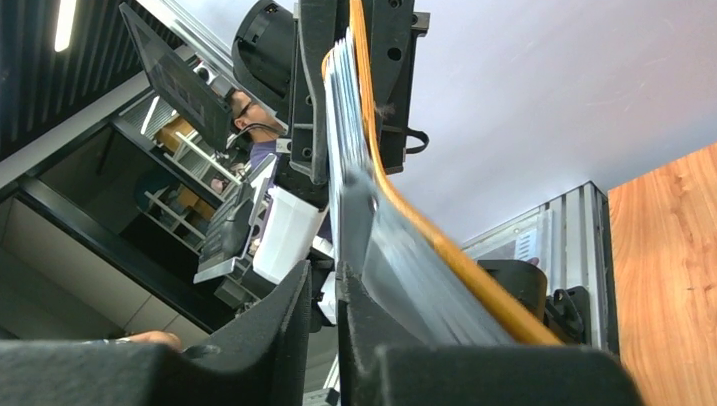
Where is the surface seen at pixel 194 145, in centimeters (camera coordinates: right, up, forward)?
(-156.7, 54.8, 405.8)

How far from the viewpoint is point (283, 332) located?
8.5 centimetres

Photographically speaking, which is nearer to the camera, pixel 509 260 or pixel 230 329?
pixel 230 329

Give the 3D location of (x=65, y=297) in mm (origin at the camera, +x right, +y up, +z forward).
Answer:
(-2790, -900, 3936)

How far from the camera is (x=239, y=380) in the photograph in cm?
4.9

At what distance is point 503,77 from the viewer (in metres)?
0.62

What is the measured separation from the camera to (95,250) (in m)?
3.67

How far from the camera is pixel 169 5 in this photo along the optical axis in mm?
712

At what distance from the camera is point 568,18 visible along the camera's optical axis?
1.794ft

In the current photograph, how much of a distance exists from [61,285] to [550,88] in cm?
462.6

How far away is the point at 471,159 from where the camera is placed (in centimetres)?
72.6

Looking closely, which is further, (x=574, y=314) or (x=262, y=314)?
(x=574, y=314)

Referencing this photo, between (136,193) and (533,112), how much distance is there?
424.4 cm

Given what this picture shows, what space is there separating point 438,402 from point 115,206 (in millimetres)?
4622

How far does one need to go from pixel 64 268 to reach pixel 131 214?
752 millimetres

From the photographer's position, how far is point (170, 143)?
13.377ft

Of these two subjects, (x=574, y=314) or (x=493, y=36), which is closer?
(x=574, y=314)

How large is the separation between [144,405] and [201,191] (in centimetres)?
445.8

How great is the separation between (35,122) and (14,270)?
1449 millimetres

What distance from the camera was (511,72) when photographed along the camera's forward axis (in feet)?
2.01

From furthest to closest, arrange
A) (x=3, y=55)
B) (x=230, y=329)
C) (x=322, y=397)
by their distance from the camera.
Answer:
(x=3, y=55)
(x=322, y=397)
(x=230, y=329)

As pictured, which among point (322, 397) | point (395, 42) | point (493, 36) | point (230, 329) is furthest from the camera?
point (322, 397)

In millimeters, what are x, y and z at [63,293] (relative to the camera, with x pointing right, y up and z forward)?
(-2819, -865, 3950)
